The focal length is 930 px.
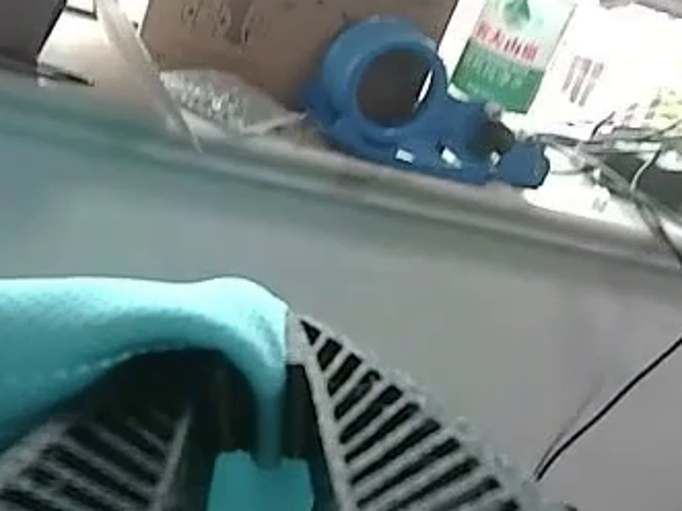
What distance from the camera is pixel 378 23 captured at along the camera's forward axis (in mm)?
580

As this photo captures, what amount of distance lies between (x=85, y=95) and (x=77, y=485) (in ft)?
1.475

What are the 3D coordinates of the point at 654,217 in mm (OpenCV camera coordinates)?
(230, -29, 700)

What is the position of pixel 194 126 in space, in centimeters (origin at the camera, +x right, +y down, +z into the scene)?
(-8.4, -7.3, 52.8)

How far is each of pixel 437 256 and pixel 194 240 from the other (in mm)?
165

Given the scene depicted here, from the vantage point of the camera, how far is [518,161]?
2.061 ft

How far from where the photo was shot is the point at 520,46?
63.4 centimetres

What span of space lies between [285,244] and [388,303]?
0.091m

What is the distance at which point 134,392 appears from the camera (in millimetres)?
113

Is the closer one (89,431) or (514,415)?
(89,431)

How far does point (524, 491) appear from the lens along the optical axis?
97mm

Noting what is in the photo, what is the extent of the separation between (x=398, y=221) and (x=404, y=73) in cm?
9.6

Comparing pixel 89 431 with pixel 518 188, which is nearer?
pixel 89 431

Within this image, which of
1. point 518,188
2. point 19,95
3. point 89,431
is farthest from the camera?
point 518,188

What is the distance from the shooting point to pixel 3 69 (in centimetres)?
50.6

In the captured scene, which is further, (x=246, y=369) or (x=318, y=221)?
(x=318, y=221)

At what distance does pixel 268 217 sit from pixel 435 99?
13.1 cm

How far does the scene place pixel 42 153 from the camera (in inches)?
20.57

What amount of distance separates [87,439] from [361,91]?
0.515 meters

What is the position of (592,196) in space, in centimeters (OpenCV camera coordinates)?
(18.5, -4.4, 69.7)

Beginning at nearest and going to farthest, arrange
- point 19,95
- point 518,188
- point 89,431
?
1. point 89,431
2. point 19,95
3. point 518,188

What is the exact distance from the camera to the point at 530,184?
25.23 inches

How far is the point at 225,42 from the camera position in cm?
57.9
